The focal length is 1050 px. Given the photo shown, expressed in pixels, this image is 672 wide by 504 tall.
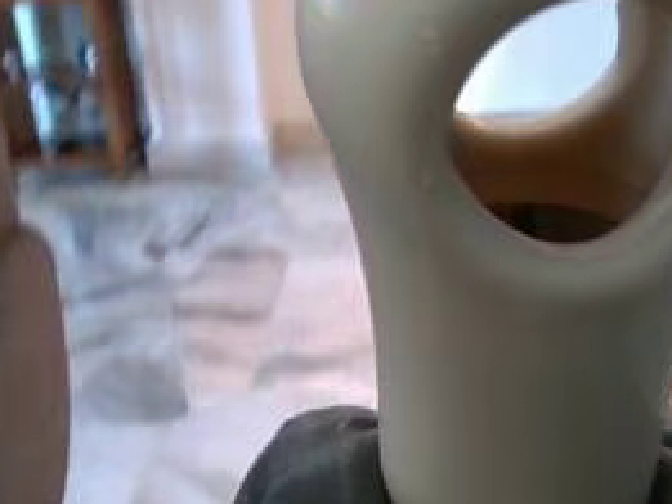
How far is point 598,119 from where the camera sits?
6.9cm

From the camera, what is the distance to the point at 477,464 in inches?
2.72

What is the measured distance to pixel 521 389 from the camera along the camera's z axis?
6.6cm

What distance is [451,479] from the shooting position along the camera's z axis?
71 millimetres

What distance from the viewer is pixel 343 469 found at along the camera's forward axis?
7.8 cm

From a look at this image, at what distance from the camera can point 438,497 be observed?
72 mm
